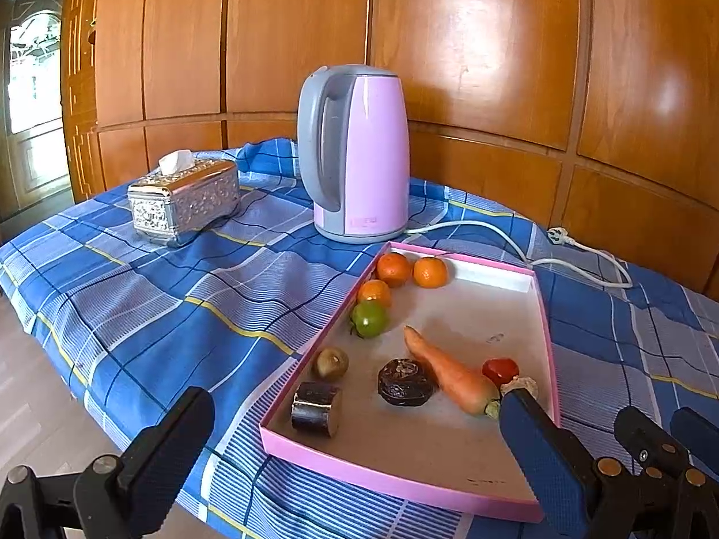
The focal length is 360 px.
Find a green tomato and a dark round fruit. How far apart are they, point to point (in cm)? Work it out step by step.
Green tomato: pixel (369, 319), depth: about 31.1 cm
Dark round fruit: pixel (407, 382), depth: about 24.5 cm
Difference in the image plane: about 4.7 cm
Depth difference = 31.1 - 24.5 = 6.6 cm
Total distance = sqrt(difference in the image plane^2 + depth difference^2) = sqrt(4.7^2 + 6.6^2) = 8.1 cm
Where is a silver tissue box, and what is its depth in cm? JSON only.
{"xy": [184, 200], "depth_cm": 47.5}
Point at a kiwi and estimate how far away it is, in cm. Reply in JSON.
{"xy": [332, 364], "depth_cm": 26.1}
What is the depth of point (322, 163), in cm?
40.9
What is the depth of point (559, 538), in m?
0.157
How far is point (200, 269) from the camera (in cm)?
41.1
